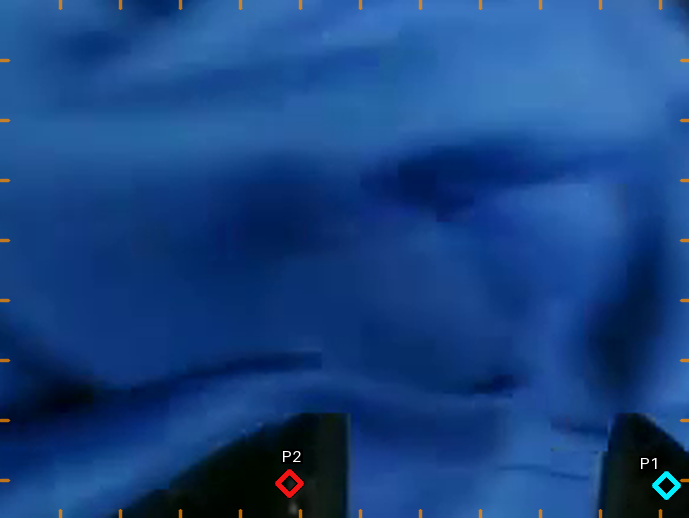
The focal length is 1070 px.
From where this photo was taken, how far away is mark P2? 0.116 meters
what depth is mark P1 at 0.111 meters
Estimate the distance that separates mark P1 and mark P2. 0.040 meters
